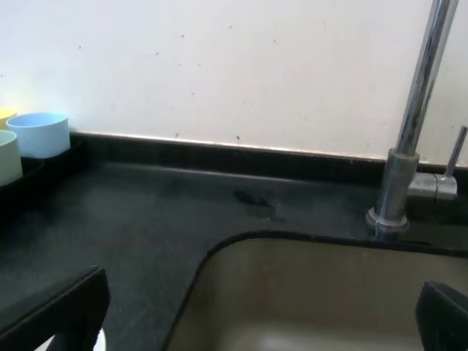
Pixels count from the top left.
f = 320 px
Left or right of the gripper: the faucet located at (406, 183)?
right
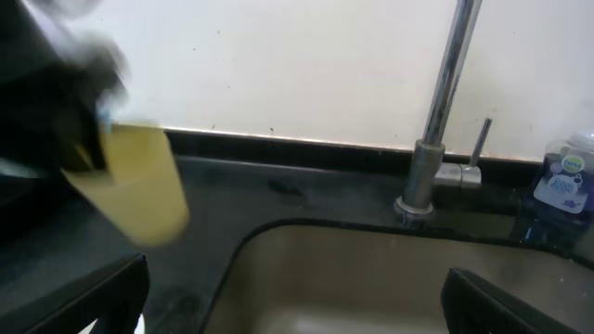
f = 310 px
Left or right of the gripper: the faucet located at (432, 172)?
right
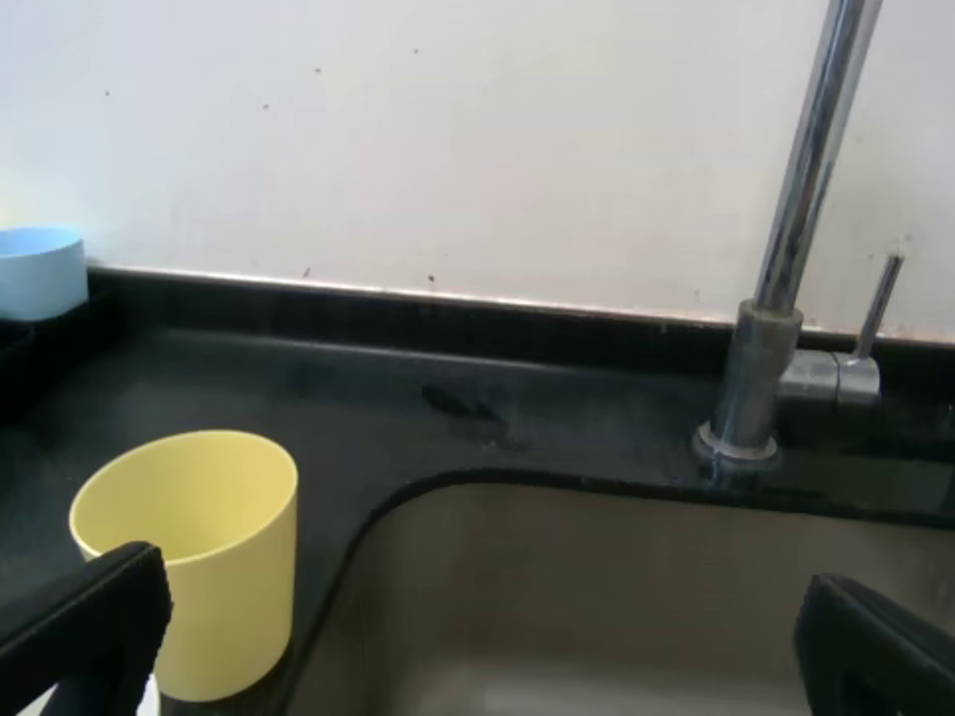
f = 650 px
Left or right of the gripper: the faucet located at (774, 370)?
right
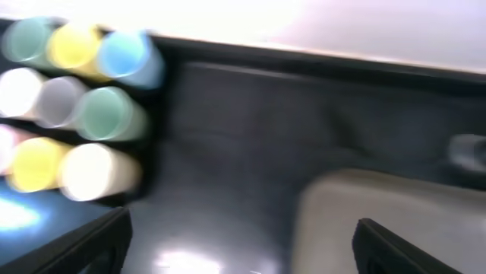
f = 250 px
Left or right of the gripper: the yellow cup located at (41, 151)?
left
